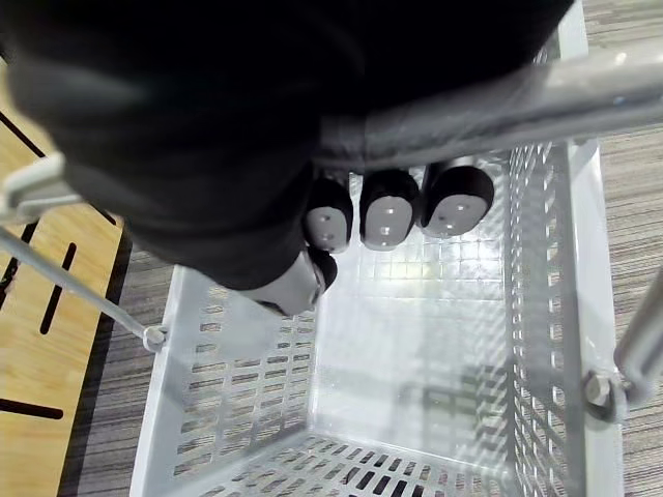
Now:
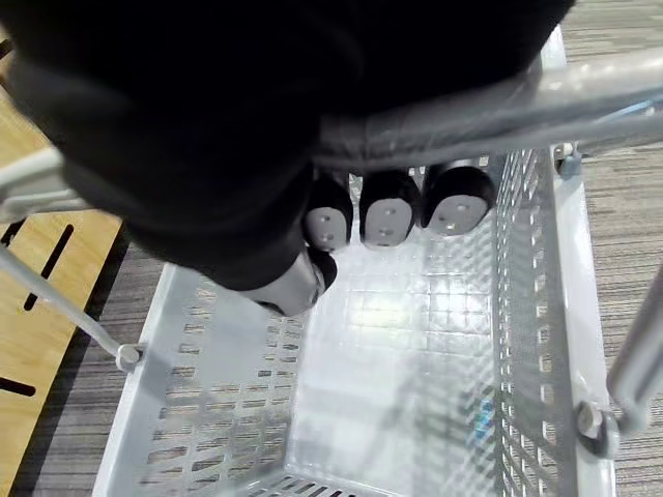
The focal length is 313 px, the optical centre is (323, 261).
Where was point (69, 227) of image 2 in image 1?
[75, 246]
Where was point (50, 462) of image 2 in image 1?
[85, 481]
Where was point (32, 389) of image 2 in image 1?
[60, 412]
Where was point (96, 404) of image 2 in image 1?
[124, 419]
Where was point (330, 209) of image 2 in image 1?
on the gripper
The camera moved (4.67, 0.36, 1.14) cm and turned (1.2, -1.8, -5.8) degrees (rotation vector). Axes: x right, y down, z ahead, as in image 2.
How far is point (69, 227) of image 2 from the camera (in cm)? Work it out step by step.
In image 1: (75, 246)
Lens distortion: small
Corrected for the turn = (75, 246) rotated by (-1.2, 1.8, 5.8) degrees = (93, 229)
Shift in x = 93 - 69 = 24 px
Pixels from centre = 93 - 323 = -230 px
Depth = (focal length · move right - pixels from centre · move ahead) / shift = (313 · 4.67 - (-230) · 1.14) / 24 = (1461.71 - (-262.2)) / 24 = 1723.91 / 24 = 71.8 cm
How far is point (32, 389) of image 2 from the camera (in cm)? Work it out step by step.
In image 1: (60, 412)
Lens distortion: small
Corrected for the turn = (60, 412) rotated by (-1.2, 1.8, 5.8) degrees = (60, 390)
Shift in x = 60 - 32 = 28 px
Pixels from centre = 60 - 323 = -263 px
Depth = (focal length · move right - pixels from centre · move ahead) / shift = (313 · 4.67 - (-263) · 1.14) / 28 = (1461.71 - (-299.82)) / 28 = 1761.53 / 28 = 62.9 cm
